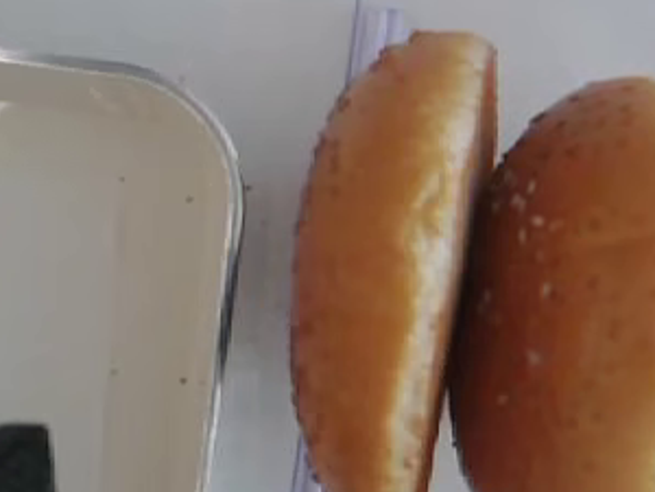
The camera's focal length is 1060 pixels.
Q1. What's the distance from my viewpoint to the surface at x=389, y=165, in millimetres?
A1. Approximately 160 mm.

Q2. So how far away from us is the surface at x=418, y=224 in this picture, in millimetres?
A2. Approximately 155 mm.

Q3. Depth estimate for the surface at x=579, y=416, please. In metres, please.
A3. Approximately 0.162 m.

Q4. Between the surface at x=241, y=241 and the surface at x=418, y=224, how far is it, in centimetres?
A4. Approximately 10.5 cm.

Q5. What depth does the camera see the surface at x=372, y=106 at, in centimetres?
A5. Approximately 17.0 cm.

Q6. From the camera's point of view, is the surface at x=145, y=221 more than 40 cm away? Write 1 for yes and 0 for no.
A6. 0

